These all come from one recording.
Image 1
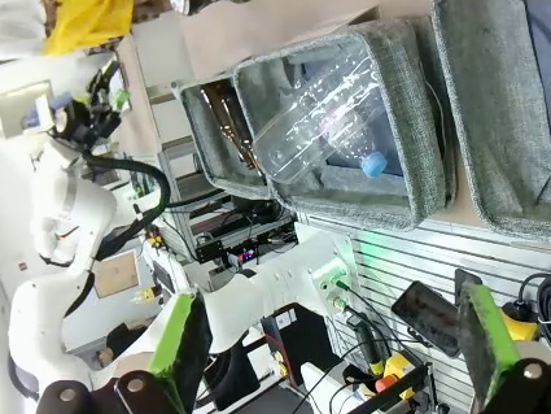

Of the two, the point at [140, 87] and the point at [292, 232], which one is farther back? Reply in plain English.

The farther one is the point at [292, 232].

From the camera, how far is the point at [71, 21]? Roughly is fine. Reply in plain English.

Maybe 2.1 meters.

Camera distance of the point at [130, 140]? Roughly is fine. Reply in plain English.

2.7 meters or so.

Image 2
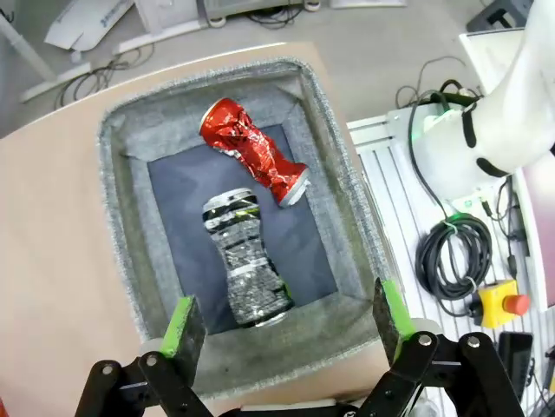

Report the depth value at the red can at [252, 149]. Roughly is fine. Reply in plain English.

Maybe 0.3 meters.

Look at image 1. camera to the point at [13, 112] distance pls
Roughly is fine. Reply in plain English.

5.4 meters or so.

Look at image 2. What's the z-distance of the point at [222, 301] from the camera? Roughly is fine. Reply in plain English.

0.3 meters from the camera.

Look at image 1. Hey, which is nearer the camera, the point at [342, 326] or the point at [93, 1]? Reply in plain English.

That would be the point at [342, 326].

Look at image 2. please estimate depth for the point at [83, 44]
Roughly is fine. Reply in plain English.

Its depth is about 1.2 meters.

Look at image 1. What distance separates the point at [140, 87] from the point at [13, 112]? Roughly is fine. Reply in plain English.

~4.2 meters

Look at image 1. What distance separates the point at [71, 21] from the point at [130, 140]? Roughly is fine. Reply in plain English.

Straight line: 0.8 meters.

